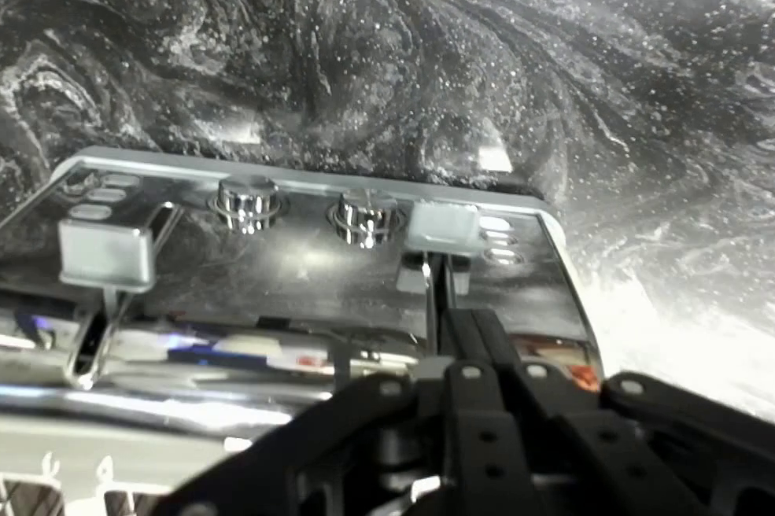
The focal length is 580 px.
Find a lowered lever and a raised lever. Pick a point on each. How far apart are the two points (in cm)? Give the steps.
Lowered lever: pixel (444, 226), depth ≈ 27.2 cm
Raised lever: pixel (106, 253), depth ≈ 19.4 cm
Difference in the image plane ≈ 12.6 cm
Depth difference = 27.2 - 19.4 = 7.8 cm
Straight-line distance = sqrt(difference in the image plane^2 + depth difference^2) = sqrt(12.6^2 + 7.8^2) = 14.8 cm
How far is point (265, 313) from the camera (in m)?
0.218
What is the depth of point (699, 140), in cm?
30.8
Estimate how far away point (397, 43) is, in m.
0.285
